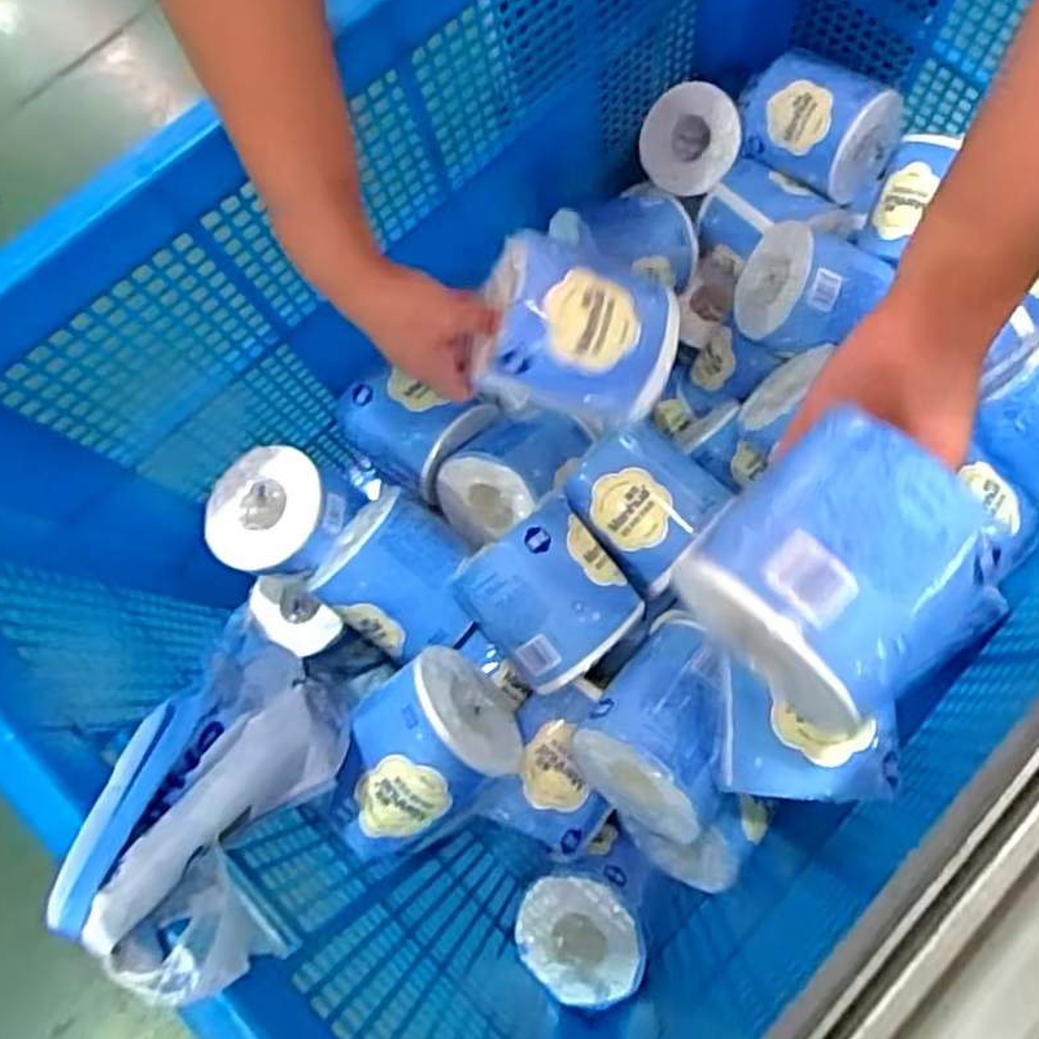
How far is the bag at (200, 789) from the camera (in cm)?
43.6
